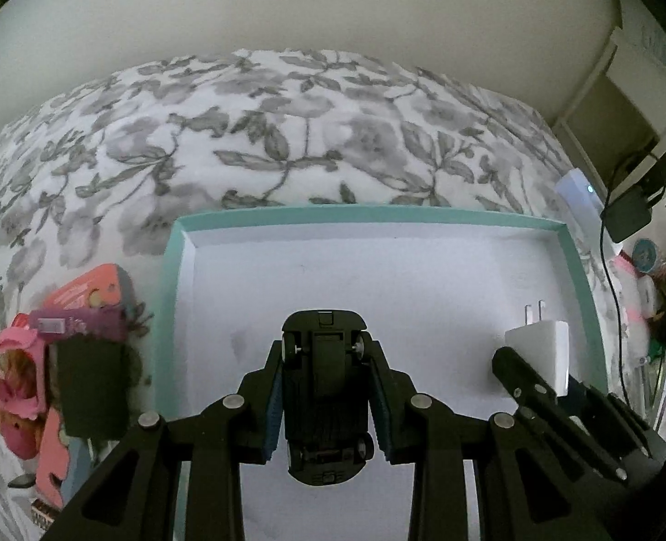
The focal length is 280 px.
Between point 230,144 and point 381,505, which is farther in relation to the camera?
point 230,144

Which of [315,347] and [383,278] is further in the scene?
[383,278]

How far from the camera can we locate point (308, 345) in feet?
0.342

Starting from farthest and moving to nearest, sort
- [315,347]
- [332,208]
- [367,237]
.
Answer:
[367,237] > [332,208] > [315,347]

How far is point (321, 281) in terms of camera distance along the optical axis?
163mm

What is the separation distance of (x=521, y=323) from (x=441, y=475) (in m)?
0.167

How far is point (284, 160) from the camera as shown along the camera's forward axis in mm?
196

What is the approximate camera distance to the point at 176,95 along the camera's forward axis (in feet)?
0.748

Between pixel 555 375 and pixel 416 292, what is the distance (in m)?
0.098

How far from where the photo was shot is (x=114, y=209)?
0.166 metres

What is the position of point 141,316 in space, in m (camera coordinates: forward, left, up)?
(0.141, 0.116, -0.027)

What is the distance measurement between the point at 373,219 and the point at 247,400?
0.121 metres

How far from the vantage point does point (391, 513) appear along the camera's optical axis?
0.112 metres

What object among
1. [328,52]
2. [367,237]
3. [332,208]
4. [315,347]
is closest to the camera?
[315,347]

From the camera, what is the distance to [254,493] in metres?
0.110

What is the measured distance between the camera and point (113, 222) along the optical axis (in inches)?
6.38

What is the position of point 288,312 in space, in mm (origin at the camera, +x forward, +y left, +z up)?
(153, 24, -23)

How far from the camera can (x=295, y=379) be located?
0.099 meters

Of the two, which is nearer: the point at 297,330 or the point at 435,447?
the point at 435,447

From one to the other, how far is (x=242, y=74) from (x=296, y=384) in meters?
0.318

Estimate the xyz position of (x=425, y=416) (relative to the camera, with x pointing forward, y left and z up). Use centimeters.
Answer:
(6.8, -2.6, -4.0)

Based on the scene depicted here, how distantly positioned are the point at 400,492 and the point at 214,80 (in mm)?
398

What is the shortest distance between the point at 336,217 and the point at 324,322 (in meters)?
0.070
